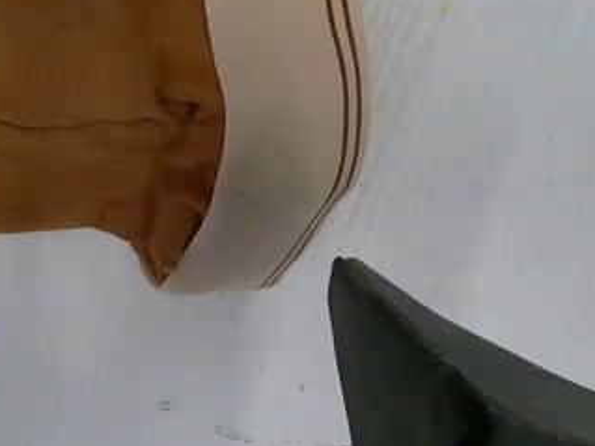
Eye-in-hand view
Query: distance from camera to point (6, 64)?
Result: Depth: 16.1 centimetres.
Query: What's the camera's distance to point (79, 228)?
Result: 18.5 centimetres from the camera.
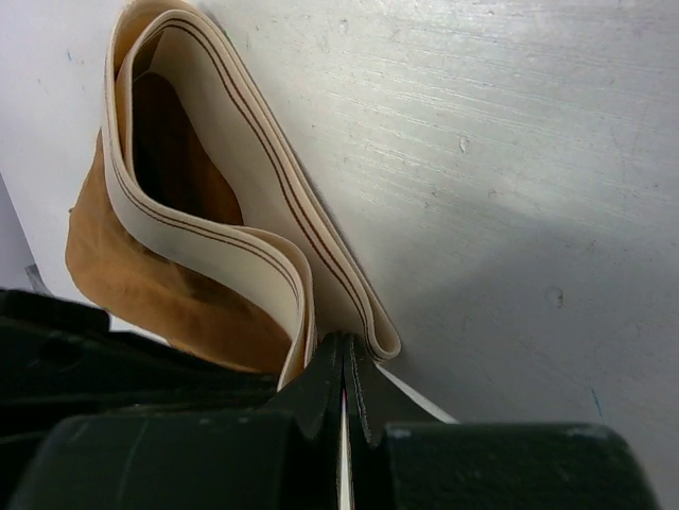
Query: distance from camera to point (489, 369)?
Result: Depth: 11.8 centimetres.
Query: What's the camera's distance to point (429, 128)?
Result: 10.3 centimetres from the camera.
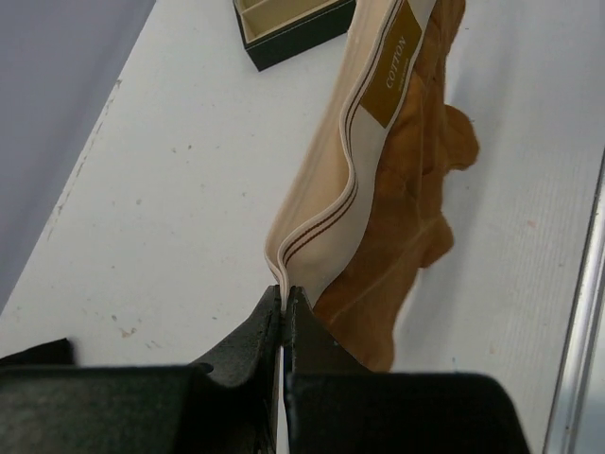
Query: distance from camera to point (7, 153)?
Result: Depth: 51.5 centimetres.
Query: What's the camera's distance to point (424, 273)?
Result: 38.2 centimetres from the camera.
